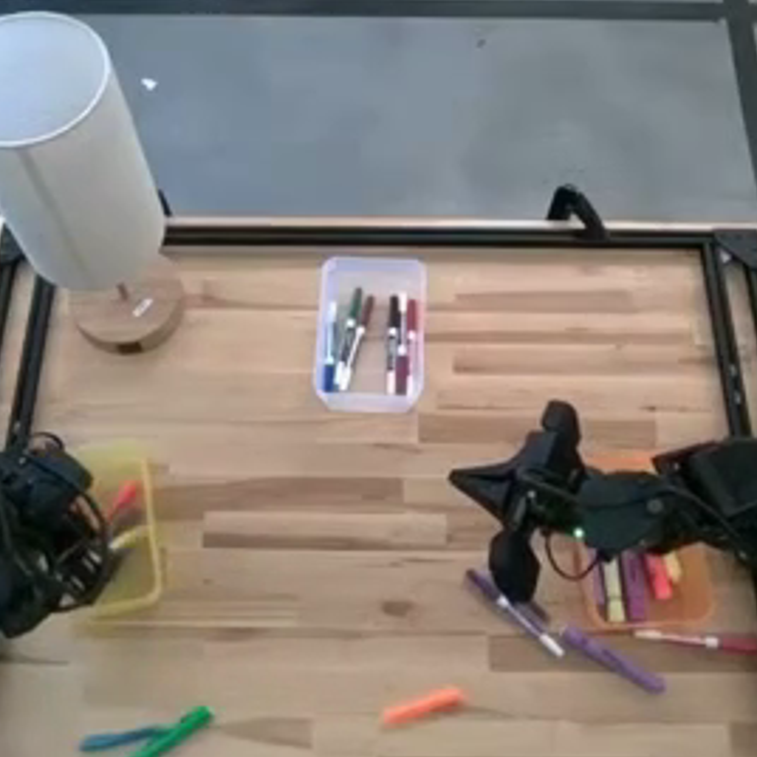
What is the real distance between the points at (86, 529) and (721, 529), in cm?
57.9
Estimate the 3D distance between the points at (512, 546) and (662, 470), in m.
0.140
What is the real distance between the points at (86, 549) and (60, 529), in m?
0.046
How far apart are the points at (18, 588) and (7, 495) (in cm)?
12.9
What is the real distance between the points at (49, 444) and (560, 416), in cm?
48.3
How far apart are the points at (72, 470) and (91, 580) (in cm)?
10.3
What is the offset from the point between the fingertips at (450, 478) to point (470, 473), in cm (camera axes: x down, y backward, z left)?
-0.7, 1.3, -1.7
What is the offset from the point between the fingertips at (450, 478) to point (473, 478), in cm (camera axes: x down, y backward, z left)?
-0.1, 1.3, -2.0
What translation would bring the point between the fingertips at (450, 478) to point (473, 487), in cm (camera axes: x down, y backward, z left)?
0.5, 2.6, -1.9
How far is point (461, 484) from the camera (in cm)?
85.3
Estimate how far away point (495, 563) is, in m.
0.766
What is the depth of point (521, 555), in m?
0.772
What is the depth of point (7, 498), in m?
0.818
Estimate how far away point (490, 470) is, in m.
0.849
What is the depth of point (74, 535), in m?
0.856
